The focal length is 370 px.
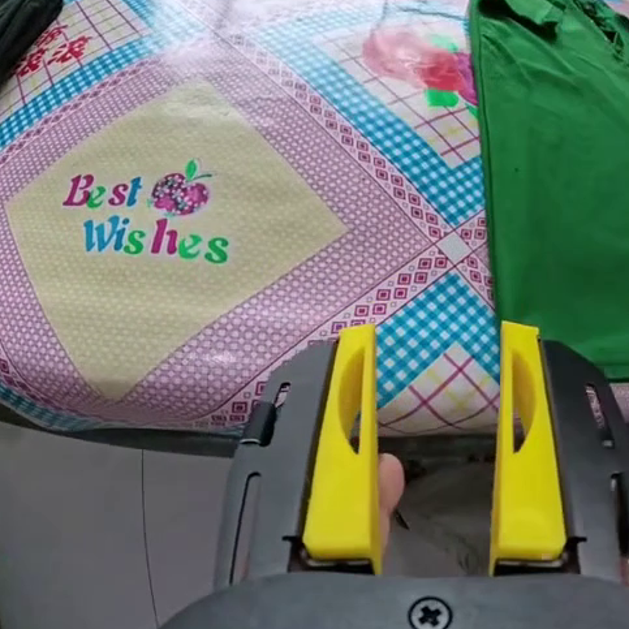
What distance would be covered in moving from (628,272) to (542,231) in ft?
0.317

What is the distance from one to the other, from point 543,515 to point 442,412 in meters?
0.142

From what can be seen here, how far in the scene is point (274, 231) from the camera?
0.214 m

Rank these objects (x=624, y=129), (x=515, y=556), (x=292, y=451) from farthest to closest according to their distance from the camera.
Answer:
(x=624, y=129) → (x=292, y=451) → (x=515, y=556)

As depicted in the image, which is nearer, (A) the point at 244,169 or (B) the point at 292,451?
(B) the point at 292,451

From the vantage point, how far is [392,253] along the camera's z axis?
21.6 cm

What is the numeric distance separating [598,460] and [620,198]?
319 millimetres

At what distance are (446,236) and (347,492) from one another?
189 mm

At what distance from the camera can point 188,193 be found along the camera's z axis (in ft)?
0.713

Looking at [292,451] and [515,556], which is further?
[292,451]

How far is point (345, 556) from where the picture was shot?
0.062 m

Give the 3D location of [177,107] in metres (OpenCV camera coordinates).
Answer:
(-0.105, -0.141, 0.237)

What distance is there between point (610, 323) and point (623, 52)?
520 mm

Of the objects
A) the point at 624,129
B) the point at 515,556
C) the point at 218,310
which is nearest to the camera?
the point at 515,556

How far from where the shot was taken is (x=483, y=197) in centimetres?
23.1

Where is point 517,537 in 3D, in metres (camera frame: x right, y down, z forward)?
(0.035, 0.042, 0.053)

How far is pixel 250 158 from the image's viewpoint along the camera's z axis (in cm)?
22.6

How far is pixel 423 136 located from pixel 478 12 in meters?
0.232

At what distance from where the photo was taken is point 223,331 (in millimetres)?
195

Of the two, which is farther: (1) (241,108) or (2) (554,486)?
(1) (241,108)

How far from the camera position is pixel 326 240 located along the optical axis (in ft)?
0.705

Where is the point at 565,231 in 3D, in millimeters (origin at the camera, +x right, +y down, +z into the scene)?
(186, -68, 229)

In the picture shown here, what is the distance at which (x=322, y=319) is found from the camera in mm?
200
